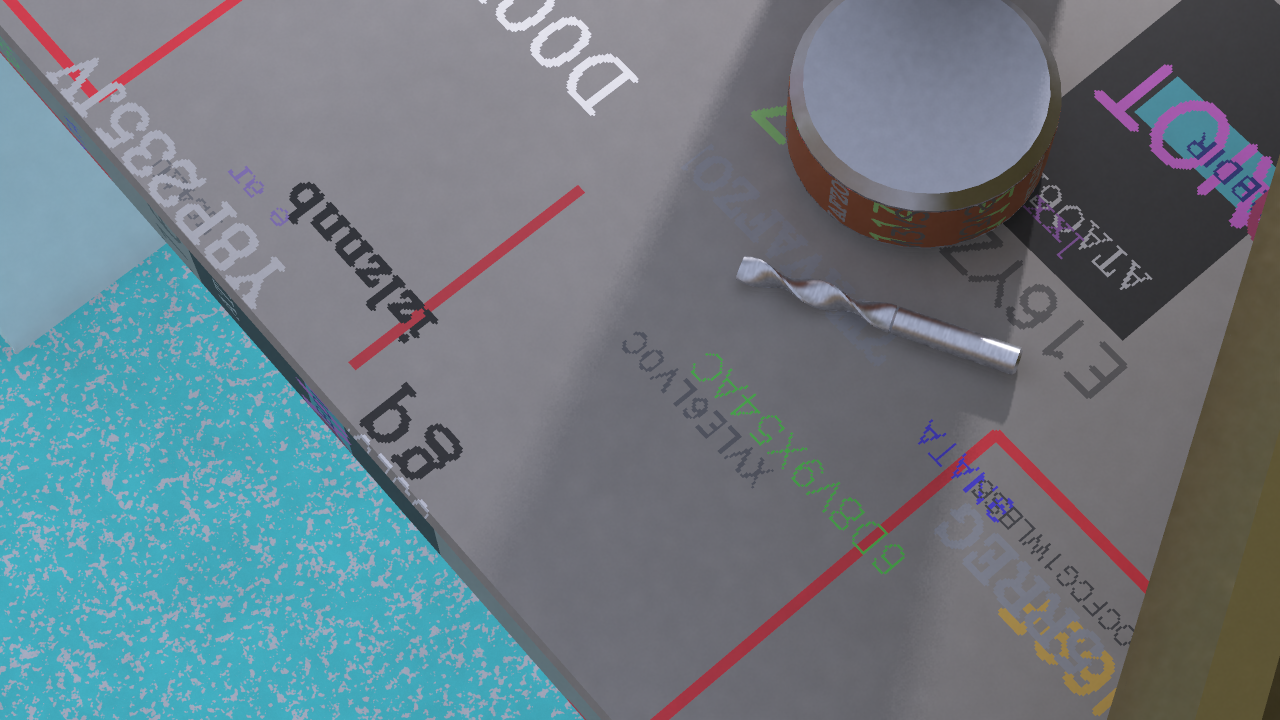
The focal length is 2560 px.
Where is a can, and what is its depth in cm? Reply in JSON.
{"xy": [922, 116], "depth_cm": 79.1}
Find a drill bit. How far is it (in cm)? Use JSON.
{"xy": [888, 317], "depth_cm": 79.6}
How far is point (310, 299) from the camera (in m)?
0.807
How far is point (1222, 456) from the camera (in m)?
0.667
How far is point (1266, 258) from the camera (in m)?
0.739
